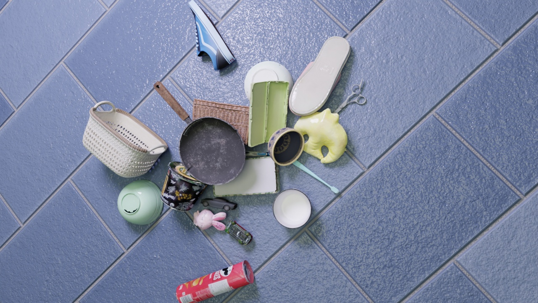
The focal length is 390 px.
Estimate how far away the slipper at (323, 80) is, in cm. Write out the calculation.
Edge pixels: (346, 40), (294, 114)
Actual size across the view ≈ 26.9 cm
Size in the image = √((346 − 294)² + (114 − 40)²) = 90 px
Depth = focal length × actual size ÷ size in the image = 390 × 26.9 ÷ 90 = 116.6 cm
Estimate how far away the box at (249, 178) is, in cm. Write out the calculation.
Edge pixels: (213, 186), (279, 182)
Actual size across the view ≈ 20.2 cm
Size in the image = √((279 − 213)² + (186 − 182)²) = 66 px
Depth = focal length × actual size ÷ size in the image = 390 × 20.2 ÷ 66 = 119.4 cm
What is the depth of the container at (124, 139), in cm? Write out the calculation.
Edge pixels: (89, 111), (154, 163)
Actual size across the view ≈ 26.2 cm
Size in the image = √((154 − 89)² + (163 − 111)²) = 83 px
Depth = focal length × actual size ÷ size in the image = 390 × 26.2 ÷ 83 = 123.1 cm
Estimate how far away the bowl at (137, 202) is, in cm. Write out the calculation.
Edge pixels: (117, 202), (163, 202)
Actual size across the view ≈ 14.9 cm
Size in the image = 163 − 117 = 46 px
Depth = focal length × actual size ÷ size in the image = 390 × 14.9 ÷ 46 = 126.3 cm
